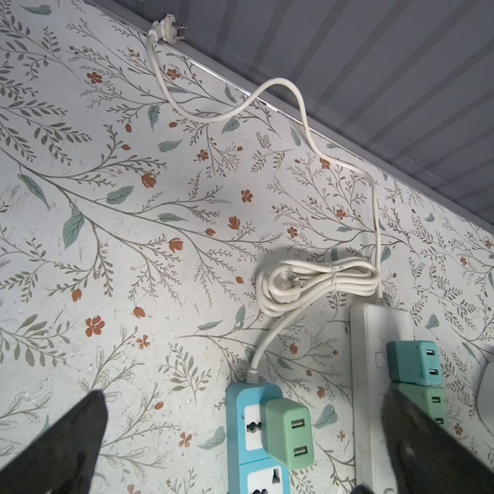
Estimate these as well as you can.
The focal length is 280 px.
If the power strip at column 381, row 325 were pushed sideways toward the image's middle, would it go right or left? Left
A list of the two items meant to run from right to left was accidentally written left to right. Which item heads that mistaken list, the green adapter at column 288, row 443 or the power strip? The green adapter
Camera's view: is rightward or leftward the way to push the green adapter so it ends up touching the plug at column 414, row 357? Rightward
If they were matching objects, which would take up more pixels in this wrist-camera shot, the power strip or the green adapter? The green adapter
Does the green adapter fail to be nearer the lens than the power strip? No
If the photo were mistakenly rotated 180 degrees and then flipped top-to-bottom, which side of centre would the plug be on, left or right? Left
